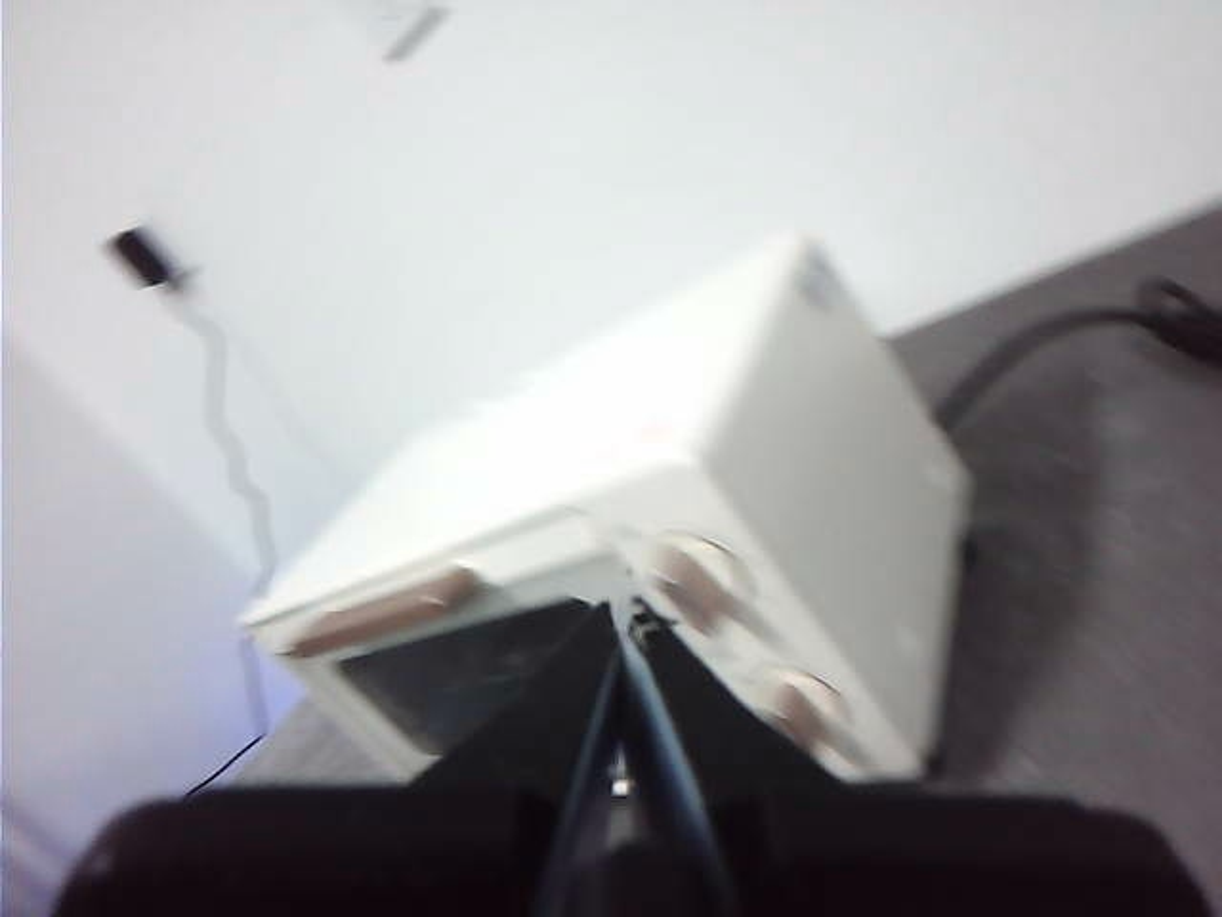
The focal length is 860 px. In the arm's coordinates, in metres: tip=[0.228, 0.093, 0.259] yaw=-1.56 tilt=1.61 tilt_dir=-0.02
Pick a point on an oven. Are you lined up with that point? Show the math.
Oven: pixel (726, 478)
Going straight down, the gripper lands: below the image
Gap right in the image ≈ 0.011 m
Gap up in the image ≈ 0.181 m
Image right, in the arm's axes = (cos(yaw), sin(yaw)) = (cos(-1.56), sin(-1.56)) = (0.011, -1.000)
Image up, in the arm's axes = (-sin(yaw), cos(yaw)) = (1.000, 0.011)
Move = gap right × image right + gap up × image up = 0.011 × (0.011, -1.000) + 0.181 × (1.000, 0.011) = (0.181, -0.009) m
New position = tip + move = (0.228, 0.093) + (0.181, -0.009) = (0.409, 0.084) m
Distance to move = √(0.181² + (-0.009)²) = 0.181 m
Lined up (within 0.02 m)? 0.181 ≥ 0.02, so no
